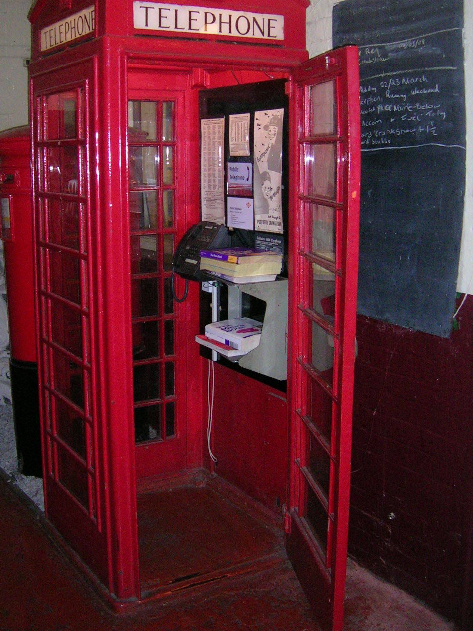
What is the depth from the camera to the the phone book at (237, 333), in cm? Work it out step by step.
Opposite edges: (206, 325), (258, 344)
True size parallel to the image plane ~ 29.1 cm
Size in pixels = sqrt((258 - 206)**2 + (344 - 325)**2) = 55 px
Focal length ~ 660 px
Distance from the camera = focal length * true size / size in pixels = 660 * 29.1 / 55 = 349.2 cm
